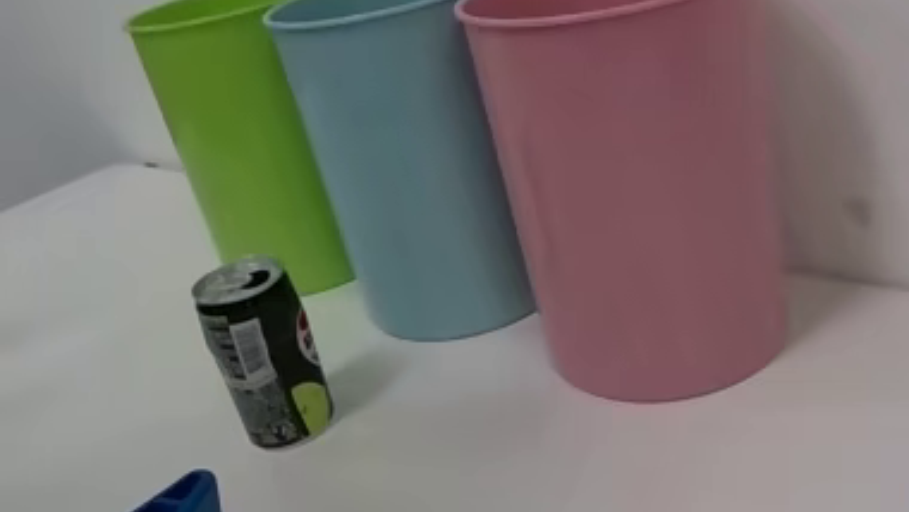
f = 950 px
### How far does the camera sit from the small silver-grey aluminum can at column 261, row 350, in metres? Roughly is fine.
approx. 0.52 m

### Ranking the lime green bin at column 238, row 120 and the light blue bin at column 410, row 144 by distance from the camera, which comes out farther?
the lime green bin

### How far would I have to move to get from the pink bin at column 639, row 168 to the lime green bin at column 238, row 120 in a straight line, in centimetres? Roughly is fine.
approx. 34 cm

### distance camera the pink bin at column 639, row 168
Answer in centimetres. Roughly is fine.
approx. 46 cm

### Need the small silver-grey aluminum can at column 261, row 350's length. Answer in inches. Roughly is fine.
approx. 4 in

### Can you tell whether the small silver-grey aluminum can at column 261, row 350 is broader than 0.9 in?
yes

